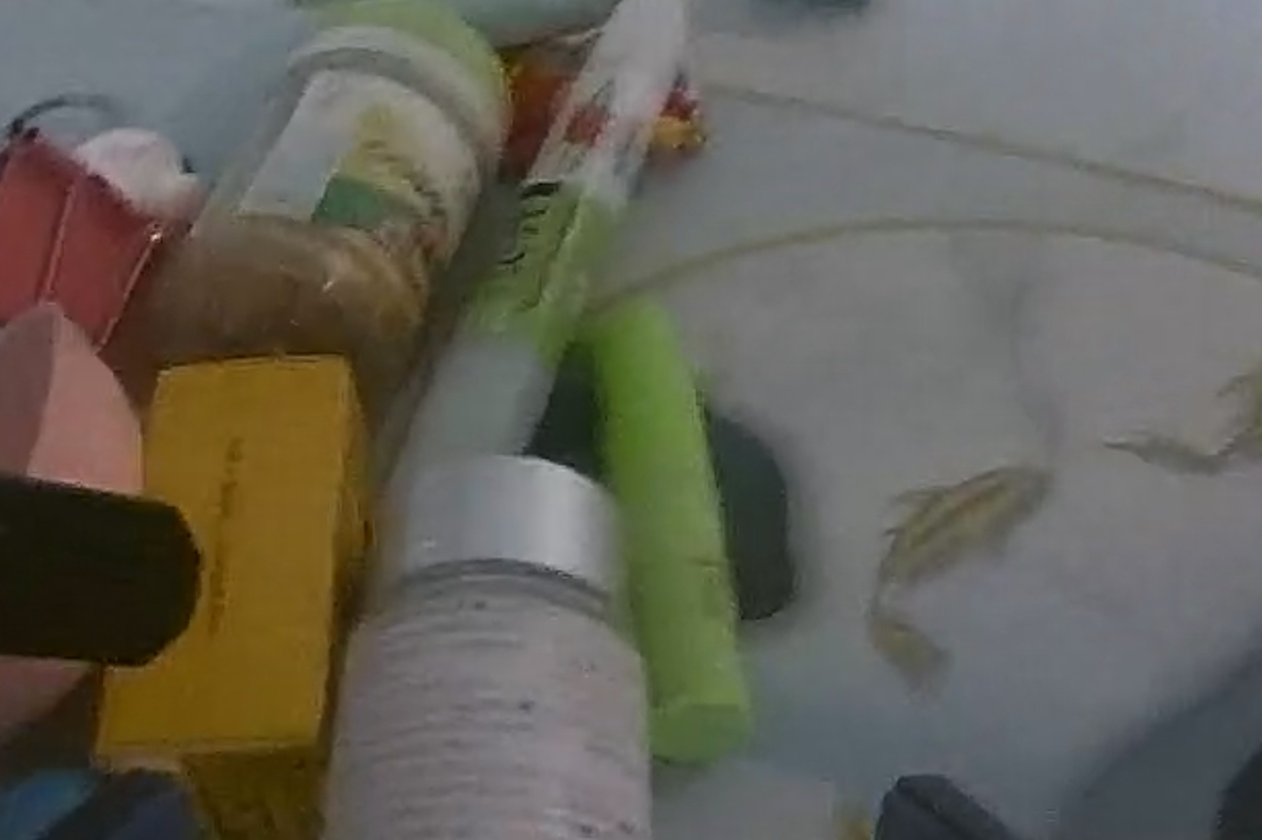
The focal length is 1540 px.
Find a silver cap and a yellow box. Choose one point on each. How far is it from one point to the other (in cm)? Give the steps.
Silver cap: at (466, 511), depth ~ 20.8 cm
Yellow box: at (260, 456), depth ~ 22.5 cm
Difference across the image ~ 3.2 cm
Depth difference = 22.5 - 20.8 = 1.7 cm
Distance = sqrt(difference across the image**2 + depth difference**2) = sqrt(3.2**2 + 1.7**2) = 3.6 cm
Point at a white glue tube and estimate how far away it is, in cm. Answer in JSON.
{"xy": [488, 390], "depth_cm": 25.0}
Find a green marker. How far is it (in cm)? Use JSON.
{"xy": [649, 400], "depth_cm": 25.0}
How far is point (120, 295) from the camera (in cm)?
25.9
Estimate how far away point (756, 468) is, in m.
0.260
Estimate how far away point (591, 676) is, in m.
0.191
